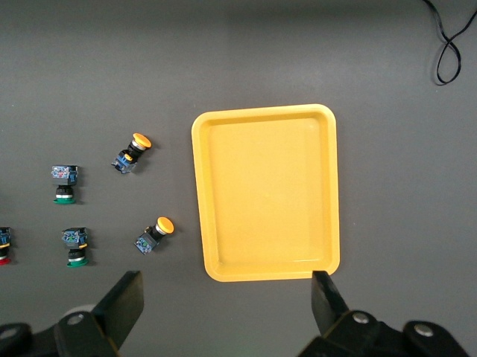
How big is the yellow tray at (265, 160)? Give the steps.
Actual span ≈ 33.4 cm
Edges: (262, 108), (274, 279)
Span in the image = √((274 − 262)² + (279 − 108)²) = 171 px
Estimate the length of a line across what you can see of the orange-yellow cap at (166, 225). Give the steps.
Actual span ≈ 3.9 cm
Edges: (158, 217), (172, 231)
Span in the image = √((172 − 158)² + (231 − 217)²) = 20 px
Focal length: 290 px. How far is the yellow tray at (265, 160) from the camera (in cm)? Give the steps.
Depth = focal length × actual span ÷ span in the image = 290 × 33.4 ÷ 171 = 56.6 cm
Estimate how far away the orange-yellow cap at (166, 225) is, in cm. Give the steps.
Depth = focal length × actual span ÷ span in the image = 290 × 3.9 ÷ 20 = 56.5 cm
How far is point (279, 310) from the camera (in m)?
0.610
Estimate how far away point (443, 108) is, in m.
0.535
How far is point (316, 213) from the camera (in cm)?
57.6
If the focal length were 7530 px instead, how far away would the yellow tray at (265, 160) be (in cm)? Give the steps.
Depth = focal length × actual span ÷ span in the image = 7530 × 33.4 ÷ 171 = 1470.8 cm
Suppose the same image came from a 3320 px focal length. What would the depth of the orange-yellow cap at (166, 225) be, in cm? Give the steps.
Depth = focal length × actual span ÷ span in the image = 3320 × 3.9 ÷ 20 = 647.4 cm
